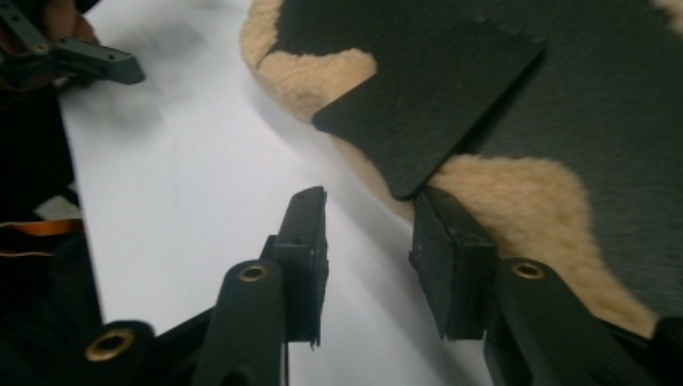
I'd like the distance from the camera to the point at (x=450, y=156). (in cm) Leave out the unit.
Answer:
11
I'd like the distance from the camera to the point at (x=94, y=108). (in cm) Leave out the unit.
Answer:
27
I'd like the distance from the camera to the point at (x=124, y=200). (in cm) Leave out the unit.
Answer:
20
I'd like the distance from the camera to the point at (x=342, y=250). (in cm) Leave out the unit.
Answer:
13
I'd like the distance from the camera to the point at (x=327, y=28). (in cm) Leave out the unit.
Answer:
16
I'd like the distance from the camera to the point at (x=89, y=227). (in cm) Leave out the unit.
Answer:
20
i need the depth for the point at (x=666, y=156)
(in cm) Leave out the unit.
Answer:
9
